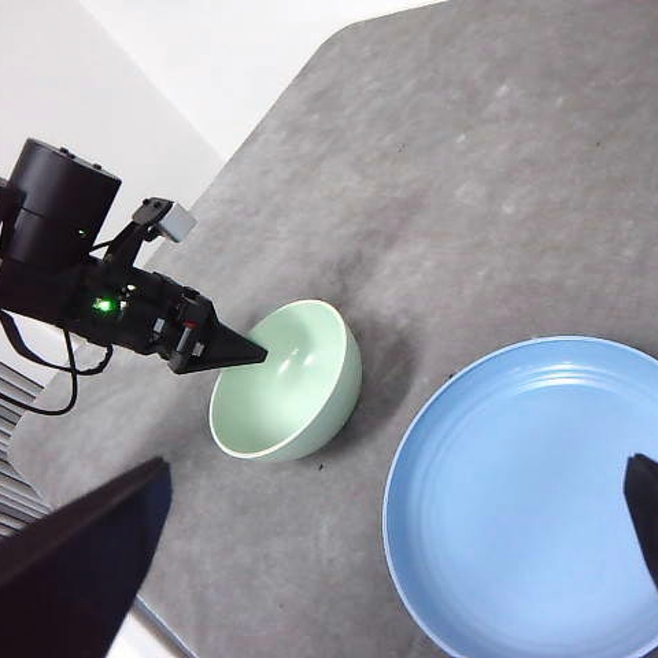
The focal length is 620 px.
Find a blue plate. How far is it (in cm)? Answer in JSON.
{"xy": [516, 558], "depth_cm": 35.1}
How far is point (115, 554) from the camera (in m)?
0.10
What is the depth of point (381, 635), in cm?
36.9
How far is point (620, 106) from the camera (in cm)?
53.7
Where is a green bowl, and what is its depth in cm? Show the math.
Pixel: (278, 410)
Edges: (240, 457), (340, 316)
Size in pixels = √((340 − 240)² + (457 − 316)²) = 173 px
Real size ≈ 13.1 cm
Distance = focal length × real size ÷ size in pixels = 620 × 13.1 ÷ 173 = 46.9 cm
